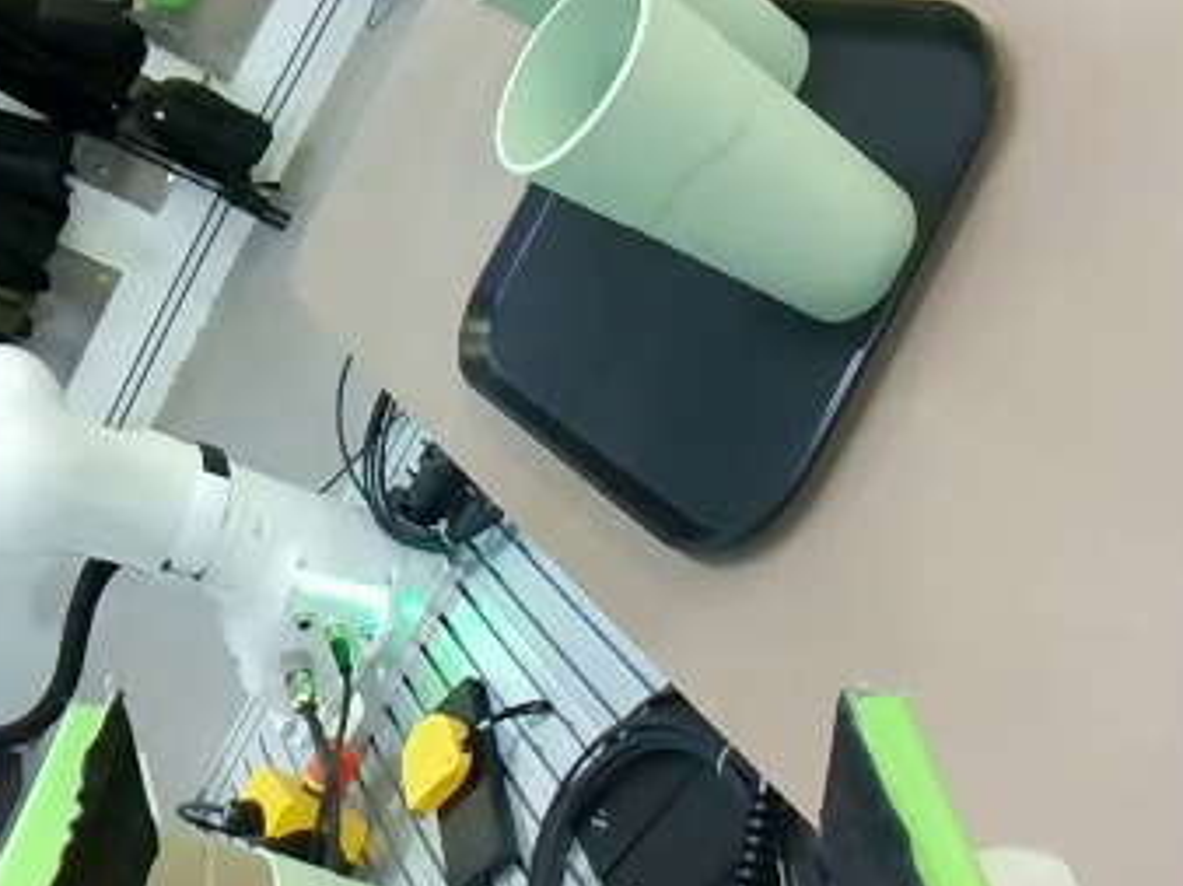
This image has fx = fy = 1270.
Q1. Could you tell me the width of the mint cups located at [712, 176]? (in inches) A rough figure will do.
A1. 3

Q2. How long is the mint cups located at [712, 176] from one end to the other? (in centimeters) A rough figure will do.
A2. 17

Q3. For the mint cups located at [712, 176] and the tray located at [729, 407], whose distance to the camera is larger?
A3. tray

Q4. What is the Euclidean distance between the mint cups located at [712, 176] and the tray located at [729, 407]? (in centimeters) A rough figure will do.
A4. 15

